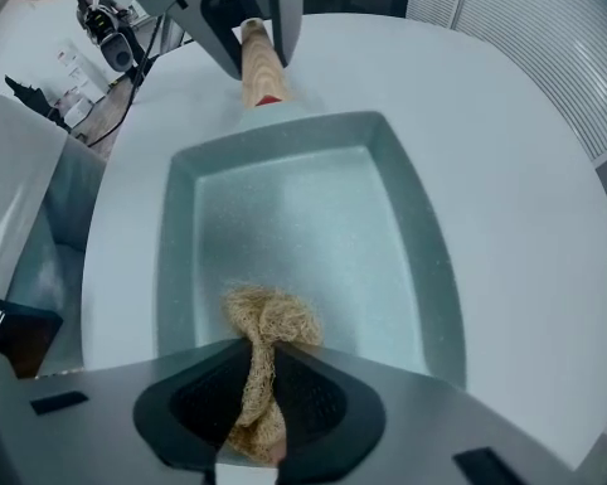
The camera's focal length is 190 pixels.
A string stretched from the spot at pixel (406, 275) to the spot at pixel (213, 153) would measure 16.3 cm.
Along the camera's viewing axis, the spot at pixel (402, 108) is 17.4 cm out.
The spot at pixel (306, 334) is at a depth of 10.9 cm.
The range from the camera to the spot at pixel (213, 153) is 13.0 cm.
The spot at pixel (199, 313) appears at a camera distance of 11.5 cm.
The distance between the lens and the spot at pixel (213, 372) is 6.2 cm.
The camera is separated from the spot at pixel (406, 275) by 12.0 cm.
